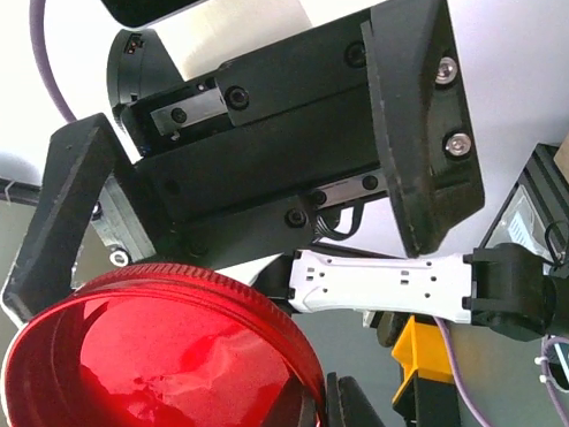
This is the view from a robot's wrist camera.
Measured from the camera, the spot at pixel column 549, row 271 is 55cm away.
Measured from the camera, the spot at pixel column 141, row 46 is 23cm away.
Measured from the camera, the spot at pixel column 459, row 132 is 13cm away.
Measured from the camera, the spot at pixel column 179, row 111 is 17cm away.
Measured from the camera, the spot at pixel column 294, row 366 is 8cm away.
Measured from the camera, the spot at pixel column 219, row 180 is 16cm away.
